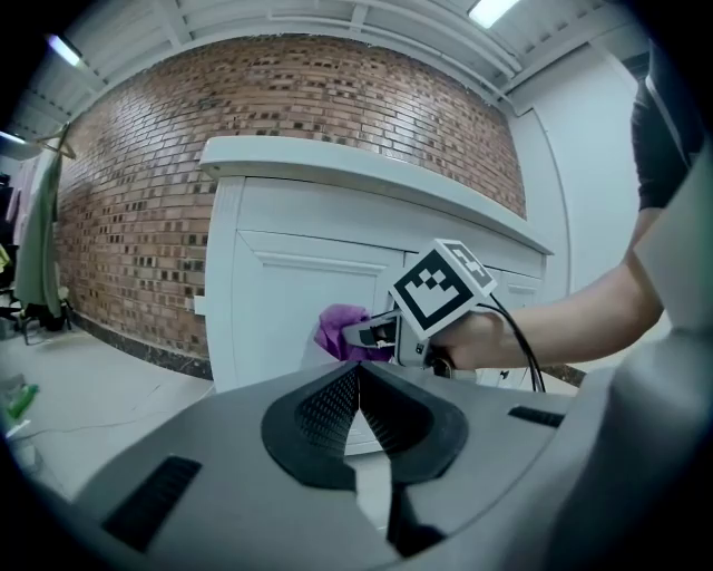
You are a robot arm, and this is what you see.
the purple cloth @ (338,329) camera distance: 0.244 m
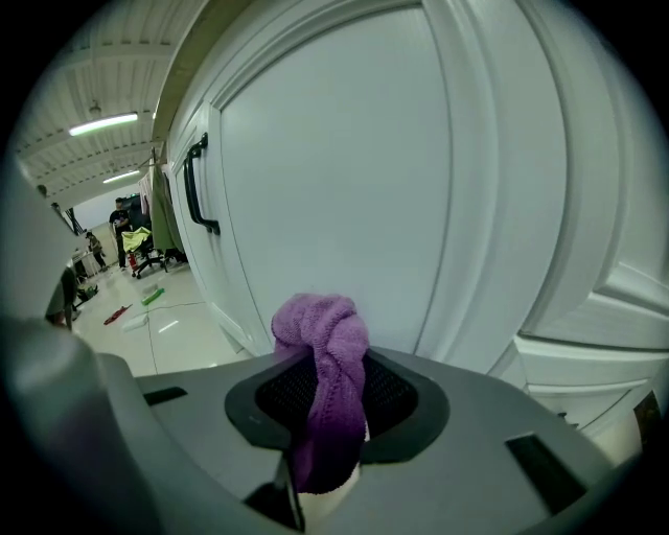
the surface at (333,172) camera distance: 0.074 m
